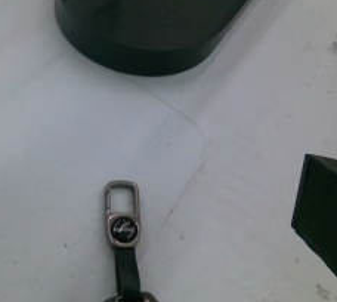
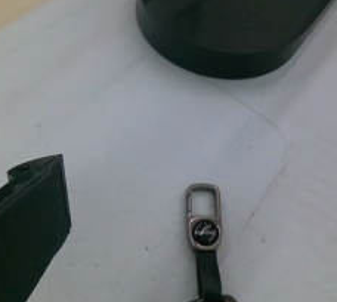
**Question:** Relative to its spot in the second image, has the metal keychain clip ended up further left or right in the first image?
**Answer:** left

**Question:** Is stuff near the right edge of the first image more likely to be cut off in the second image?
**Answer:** yes

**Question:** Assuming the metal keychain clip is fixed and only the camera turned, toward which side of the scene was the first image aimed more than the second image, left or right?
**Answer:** right

